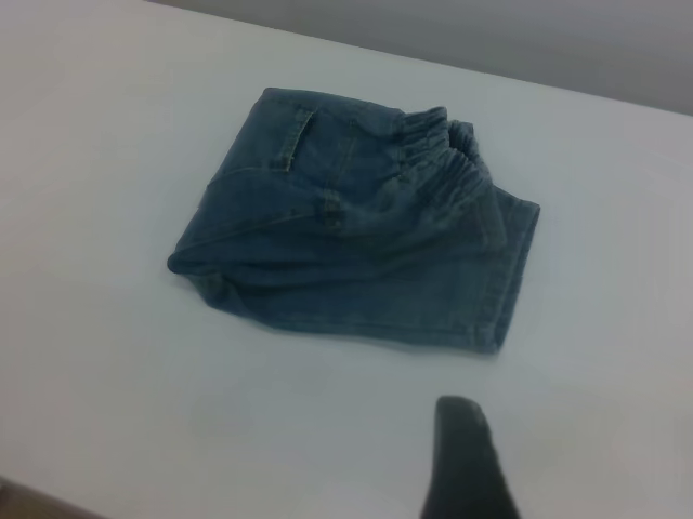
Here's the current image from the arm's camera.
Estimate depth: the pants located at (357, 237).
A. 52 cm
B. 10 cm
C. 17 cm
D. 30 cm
A. 52 cm
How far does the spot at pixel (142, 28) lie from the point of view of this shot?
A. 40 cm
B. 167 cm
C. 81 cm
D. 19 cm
C. 81 cm
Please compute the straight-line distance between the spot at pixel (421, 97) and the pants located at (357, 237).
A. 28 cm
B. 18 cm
A. 28 cm
